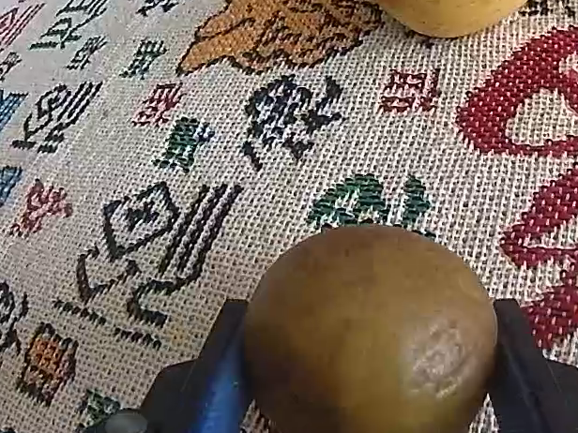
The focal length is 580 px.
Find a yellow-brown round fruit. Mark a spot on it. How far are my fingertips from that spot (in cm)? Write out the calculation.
Where the fingertips would meet: at (371, 325), depth ≈ 12.9 cm
Yellow-brown round fruit: at (366, 327), depth ≈ 9.4 cm
Ahead = object depth - fingertip depth = 9.4 - 12.9 = -3.5 cm
Right of the fingertips ≈ -0.1 cm
Down from the fingertips ≈ -1.0 cm
Straight-line distance = √(ahead² + right² + down²) = √((-3.5)² + (-0.1)² + (-1.0)²) = 3.6 cm
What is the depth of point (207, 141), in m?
0.191
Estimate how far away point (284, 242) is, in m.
0.157
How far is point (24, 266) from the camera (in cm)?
17.7
